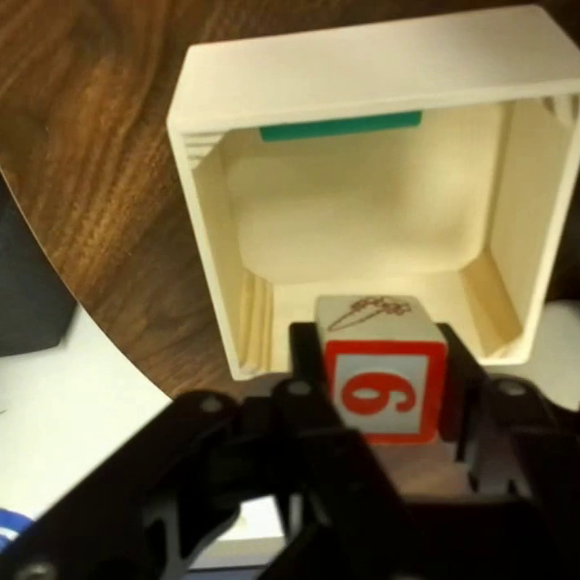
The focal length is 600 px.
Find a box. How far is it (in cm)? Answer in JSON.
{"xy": [361, 204], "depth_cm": 28.7}
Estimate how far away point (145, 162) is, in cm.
27.4
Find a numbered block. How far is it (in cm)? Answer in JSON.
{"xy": [382, 389], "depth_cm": 14.8}
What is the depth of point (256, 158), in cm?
27.2
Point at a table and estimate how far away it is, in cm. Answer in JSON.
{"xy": [99, 179], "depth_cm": 28.1}
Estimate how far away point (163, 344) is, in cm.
36.2
